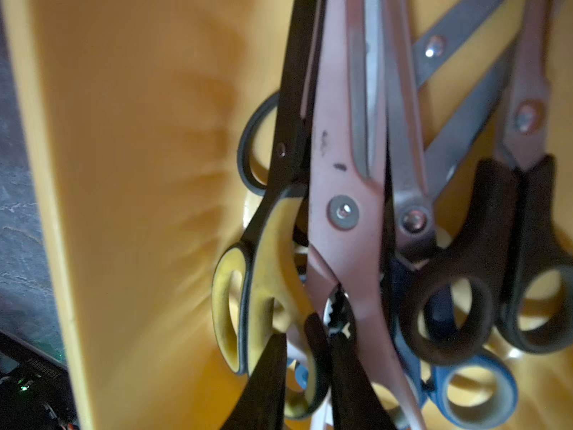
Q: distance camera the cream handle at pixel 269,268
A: 8.8 centimeters, roughly.
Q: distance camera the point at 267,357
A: 8.0 centimeters, roughly.
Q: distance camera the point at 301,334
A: 8.3 centimeters, roughly.
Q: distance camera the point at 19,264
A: 20.0 centimeters, roughly.
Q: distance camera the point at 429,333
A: 7.8 centimeters, roughly.
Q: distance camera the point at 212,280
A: 12.1 centimeters, roughly.
